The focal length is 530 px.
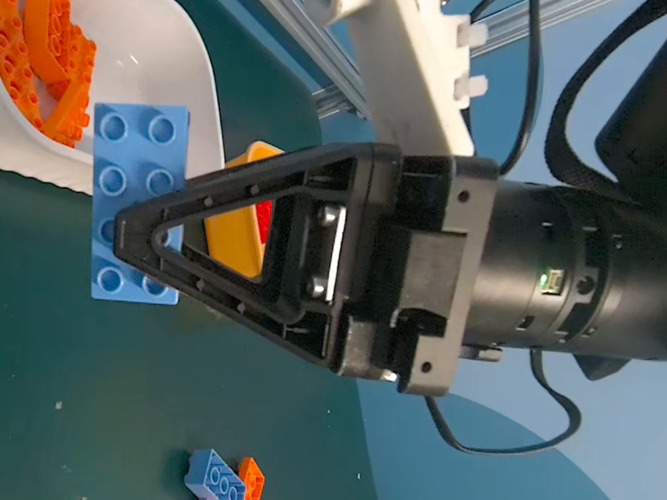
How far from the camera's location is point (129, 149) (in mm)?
168

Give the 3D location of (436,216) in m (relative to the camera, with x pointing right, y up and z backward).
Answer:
(0.026, 0.008, -0.165)

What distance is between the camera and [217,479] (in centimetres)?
43.2

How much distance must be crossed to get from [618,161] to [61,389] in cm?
30.1

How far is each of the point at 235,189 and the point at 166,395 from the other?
292 millimetres

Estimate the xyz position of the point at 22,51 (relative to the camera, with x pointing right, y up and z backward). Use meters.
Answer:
(-0.197, 0.121, -0.299)

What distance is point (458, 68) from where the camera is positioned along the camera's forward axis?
16.6cm

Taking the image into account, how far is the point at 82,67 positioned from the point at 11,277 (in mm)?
161

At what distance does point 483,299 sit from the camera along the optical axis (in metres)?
0.186

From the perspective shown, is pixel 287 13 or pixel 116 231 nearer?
pixel 116 231

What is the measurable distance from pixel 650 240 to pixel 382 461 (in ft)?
2.474

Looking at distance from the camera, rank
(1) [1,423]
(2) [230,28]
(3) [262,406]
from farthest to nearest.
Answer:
1. (2) [230,28]
2. (3) [262,406]
3. (1) [1,423]

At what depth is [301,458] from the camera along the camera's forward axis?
24.59 inches

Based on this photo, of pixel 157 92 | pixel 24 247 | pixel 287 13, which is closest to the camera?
pixel 24 247

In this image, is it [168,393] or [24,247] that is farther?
[168,393]

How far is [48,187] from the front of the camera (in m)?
0.329

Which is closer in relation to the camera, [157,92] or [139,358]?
[139,358]

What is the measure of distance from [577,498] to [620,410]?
4.89 inches

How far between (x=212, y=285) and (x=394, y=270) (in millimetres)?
57

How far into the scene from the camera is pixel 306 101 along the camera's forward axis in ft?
2.882

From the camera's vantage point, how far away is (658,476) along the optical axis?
32.16 inches

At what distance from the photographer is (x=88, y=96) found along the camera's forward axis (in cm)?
35.2

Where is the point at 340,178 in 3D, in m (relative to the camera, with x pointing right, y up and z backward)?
(0.000, 0.020, -0.175)
